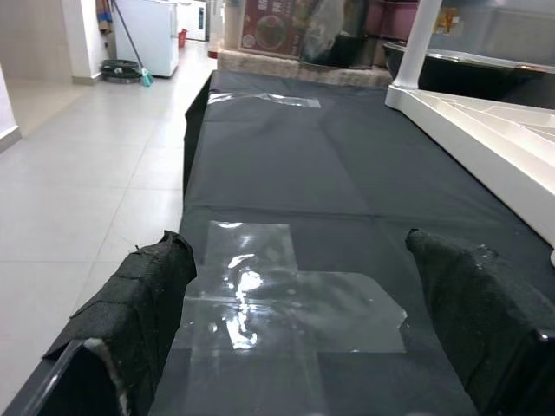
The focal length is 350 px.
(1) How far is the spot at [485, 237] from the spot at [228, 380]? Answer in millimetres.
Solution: Roughly 233 mm.
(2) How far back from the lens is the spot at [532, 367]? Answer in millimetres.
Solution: Approximately 61 mm.
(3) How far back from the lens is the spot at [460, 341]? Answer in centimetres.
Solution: The depth is 7.9 cm.
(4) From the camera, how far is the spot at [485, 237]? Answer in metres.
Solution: Maybe 0.284 m.
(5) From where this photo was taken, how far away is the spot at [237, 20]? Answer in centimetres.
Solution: I'd estimate 103.7 cm.
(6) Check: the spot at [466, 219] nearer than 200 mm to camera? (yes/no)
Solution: no
